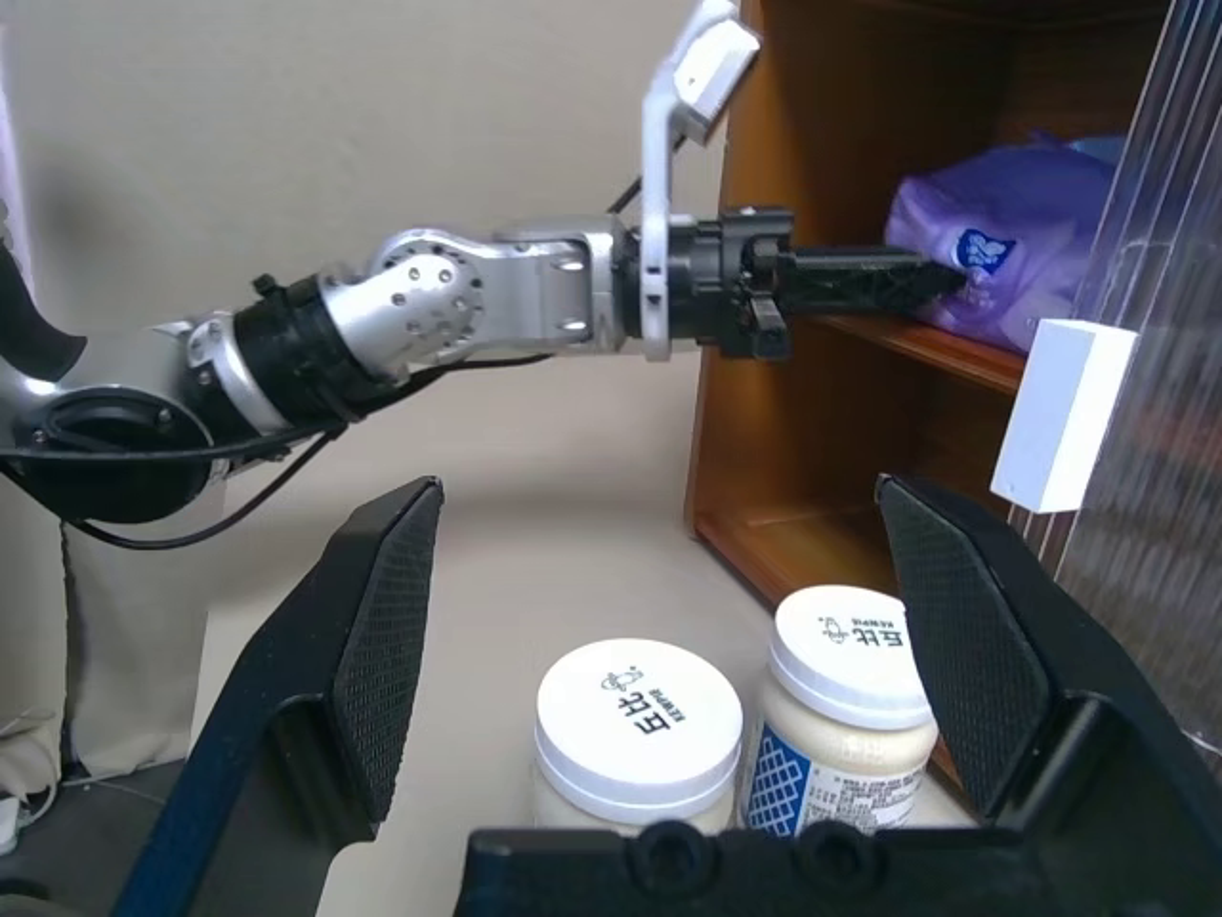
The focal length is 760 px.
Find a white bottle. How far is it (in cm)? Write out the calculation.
Position in the image: (638, 726)
Edge pixels: (537, 732), (739, 742)
Apparent size = √((739 - 537)² + (742 - 732)²) = 202 px
Real size ≈ 4.9 cm
Depth = focal length · real size / apparent size = 760 · 4.9 / 202 = 18.4 cm
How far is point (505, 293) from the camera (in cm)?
30.8
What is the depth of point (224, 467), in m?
0.329
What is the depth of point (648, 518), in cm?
49.4
